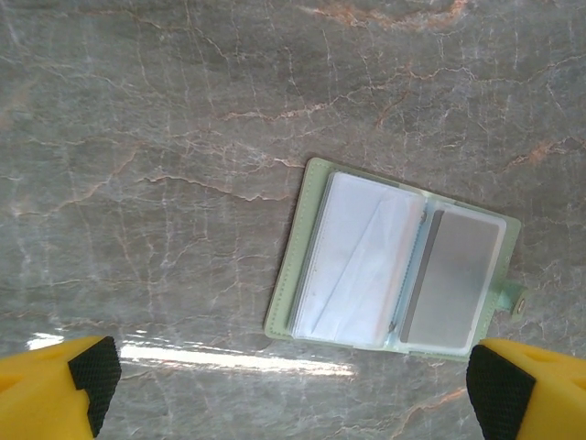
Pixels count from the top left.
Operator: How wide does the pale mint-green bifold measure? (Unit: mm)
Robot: About 102 millimetres, judging by the image.
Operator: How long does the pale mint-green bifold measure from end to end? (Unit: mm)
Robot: Best guess, 150 millimetres.
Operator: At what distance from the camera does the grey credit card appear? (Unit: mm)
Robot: Looks like 230 millimetres.
